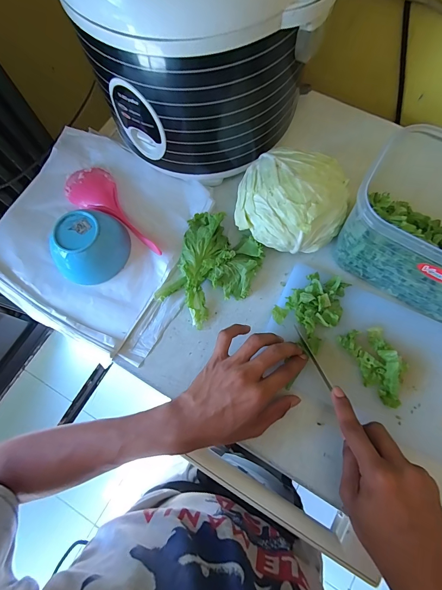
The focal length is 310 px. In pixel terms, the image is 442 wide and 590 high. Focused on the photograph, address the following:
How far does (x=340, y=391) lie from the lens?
325mm

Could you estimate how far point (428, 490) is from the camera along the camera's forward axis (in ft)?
0.862

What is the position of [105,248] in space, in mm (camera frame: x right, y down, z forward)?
(-154, -63, 410)

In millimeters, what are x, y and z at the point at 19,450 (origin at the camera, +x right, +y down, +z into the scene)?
(-210, 162, 320)

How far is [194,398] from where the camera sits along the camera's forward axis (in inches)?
12.53

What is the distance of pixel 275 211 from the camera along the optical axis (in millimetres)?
355

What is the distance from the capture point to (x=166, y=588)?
0.210 metres

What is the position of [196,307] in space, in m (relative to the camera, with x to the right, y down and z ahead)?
(-0.031, 0.016, 0.382)

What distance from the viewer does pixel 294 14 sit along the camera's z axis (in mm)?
258

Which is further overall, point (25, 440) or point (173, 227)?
point (173, 227)

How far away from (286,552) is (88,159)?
0.548 metres

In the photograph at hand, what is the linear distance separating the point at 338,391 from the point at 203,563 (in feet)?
0.646

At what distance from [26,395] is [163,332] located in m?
1.310

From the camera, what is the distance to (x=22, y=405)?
134.9cm

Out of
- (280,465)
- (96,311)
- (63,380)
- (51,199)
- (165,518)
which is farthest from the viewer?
(63,380)

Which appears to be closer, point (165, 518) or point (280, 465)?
point (165, 518)

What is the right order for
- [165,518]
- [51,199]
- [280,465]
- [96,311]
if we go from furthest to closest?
1. [51,199]
2. [96,311]
3. [280,465]
4. [165,518]

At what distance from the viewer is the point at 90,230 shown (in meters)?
0.375

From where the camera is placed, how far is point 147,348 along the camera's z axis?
38.4 cm

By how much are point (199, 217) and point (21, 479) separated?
0.350m

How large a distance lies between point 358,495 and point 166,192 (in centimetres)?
41.2

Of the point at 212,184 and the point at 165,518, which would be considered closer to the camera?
the point at 165,518

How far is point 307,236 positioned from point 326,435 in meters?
0.227
